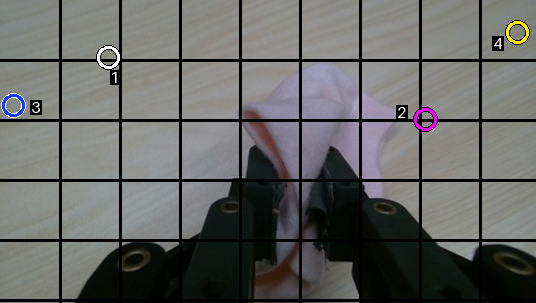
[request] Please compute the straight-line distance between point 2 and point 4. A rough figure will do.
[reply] Approx. 0.09 m
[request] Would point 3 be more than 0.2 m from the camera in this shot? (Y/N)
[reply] N
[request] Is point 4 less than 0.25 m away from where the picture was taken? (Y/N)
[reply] Y
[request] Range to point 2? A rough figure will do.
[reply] Approx. 0.14 m
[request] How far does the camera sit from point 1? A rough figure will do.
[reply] Approx. 0.16 m
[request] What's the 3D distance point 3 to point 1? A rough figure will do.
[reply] Approx. 0.05 m
